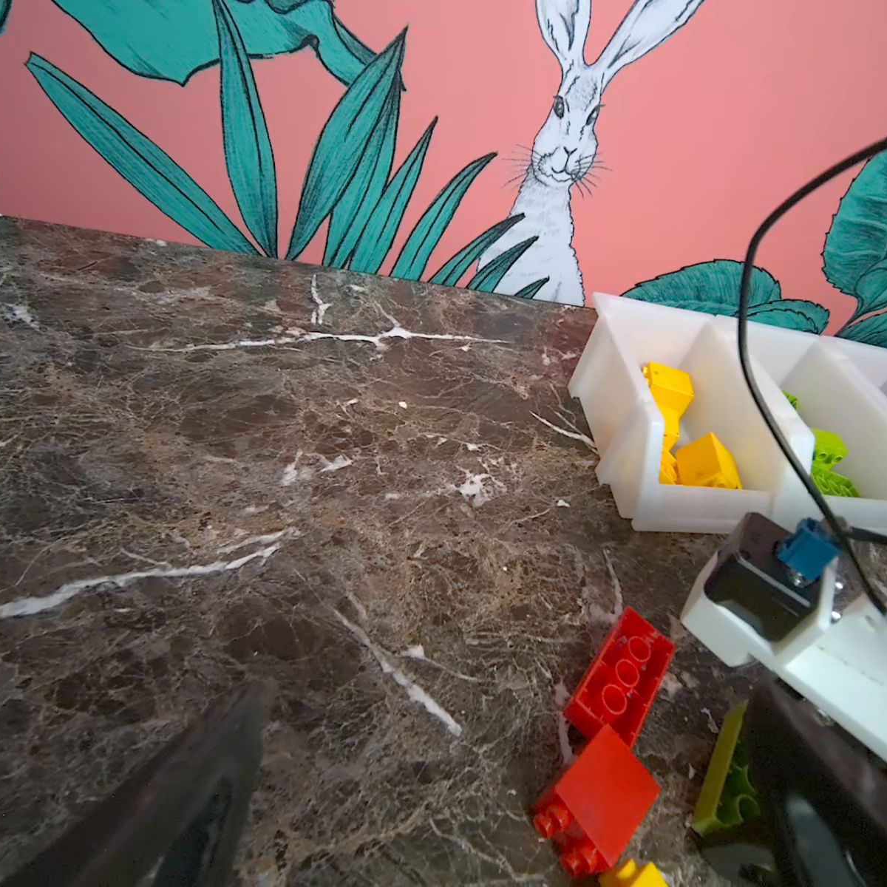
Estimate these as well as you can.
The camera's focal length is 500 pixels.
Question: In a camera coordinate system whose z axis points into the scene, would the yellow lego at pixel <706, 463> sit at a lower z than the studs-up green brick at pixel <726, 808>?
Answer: no

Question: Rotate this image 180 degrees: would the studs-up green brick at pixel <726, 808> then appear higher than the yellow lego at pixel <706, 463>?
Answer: yes

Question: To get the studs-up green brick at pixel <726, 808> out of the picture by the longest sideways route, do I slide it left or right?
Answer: left

